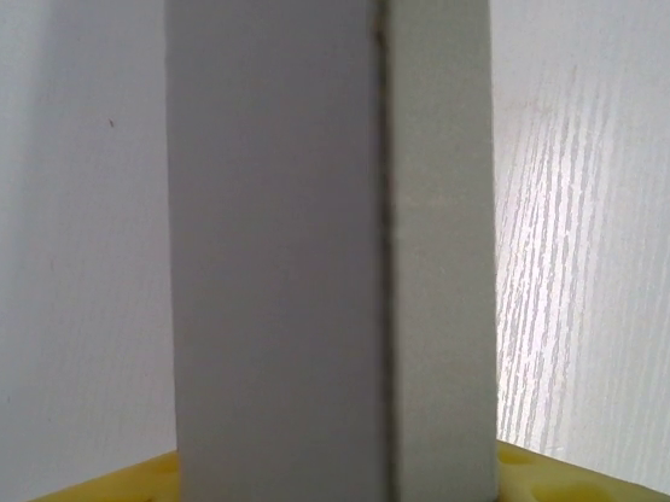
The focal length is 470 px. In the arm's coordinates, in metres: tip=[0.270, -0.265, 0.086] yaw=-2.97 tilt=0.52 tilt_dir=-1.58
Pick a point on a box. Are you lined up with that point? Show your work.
Box: pixel (328, 302)
Spot straight below the gripper: (334, 465)
Error right in the image ≈ -0.004 m
Error up in the image ≈ 0.031 m
Image right, in the arm's axes = (cos(yaw), sin(yaw)) = (cos(-2.97), sin(-2.97)) = (-0.985, -0.171)
Image up, in the arm's axes = (-sin(yaw), cos(yaw)) = (0.171, -0.985)
Move = error right × image right + error up × image up = -0.004 × (-0.985, -0.171) + 0.031 × (0.171, -0.985) = (0.009, -0.030) m
New position = tip + move = (0.270, -0.265) + (0.009, -0.030) = (0.279, -0.295) m
Distance to move = √(0.009² + (-0.030)²) = 0.031 m
Lined up (within 0.02 m)? 0.031 ≥ 0.02, so no
